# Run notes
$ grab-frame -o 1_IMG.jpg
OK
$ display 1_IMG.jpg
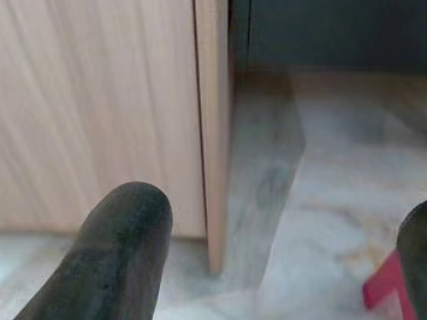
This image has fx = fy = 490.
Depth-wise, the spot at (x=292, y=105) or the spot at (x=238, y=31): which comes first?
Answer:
the spot at (x=238, y=31)
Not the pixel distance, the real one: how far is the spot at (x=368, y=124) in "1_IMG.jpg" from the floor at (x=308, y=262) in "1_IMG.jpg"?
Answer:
32.1 cm
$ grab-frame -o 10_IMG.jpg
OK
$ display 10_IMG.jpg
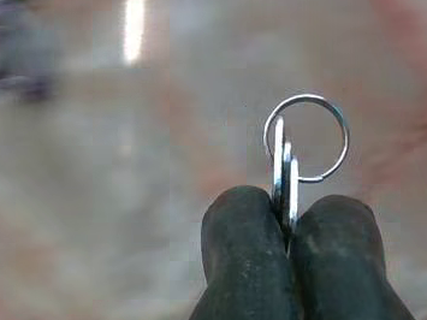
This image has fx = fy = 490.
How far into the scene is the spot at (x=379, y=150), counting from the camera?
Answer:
19.8 cm
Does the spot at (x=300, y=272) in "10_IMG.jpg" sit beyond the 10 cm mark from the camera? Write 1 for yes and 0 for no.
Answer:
0
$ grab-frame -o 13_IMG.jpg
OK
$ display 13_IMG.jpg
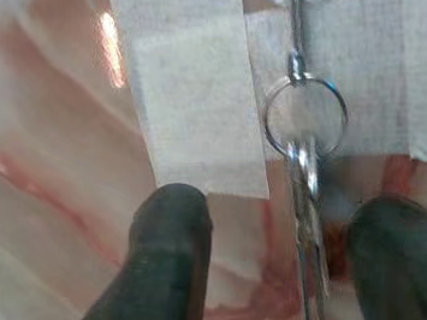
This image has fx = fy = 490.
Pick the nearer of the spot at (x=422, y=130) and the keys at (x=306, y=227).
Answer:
the spot at (x=422, y=130)
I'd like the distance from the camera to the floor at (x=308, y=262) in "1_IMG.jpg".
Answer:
65.9 cm
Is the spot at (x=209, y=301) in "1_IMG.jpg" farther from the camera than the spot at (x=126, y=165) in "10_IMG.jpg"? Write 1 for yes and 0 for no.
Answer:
1
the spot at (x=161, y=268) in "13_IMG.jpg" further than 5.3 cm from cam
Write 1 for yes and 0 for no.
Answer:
1
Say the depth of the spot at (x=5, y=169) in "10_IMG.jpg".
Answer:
32.1 cm
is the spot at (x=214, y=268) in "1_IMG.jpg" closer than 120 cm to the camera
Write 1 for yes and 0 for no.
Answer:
1
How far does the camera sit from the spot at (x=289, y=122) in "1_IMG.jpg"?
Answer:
86.5 cm
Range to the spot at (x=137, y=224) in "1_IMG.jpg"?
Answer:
8.6 cm
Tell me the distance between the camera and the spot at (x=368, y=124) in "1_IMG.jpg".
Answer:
85.9 cm
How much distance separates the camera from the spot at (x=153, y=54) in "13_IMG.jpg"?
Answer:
11.2 cm
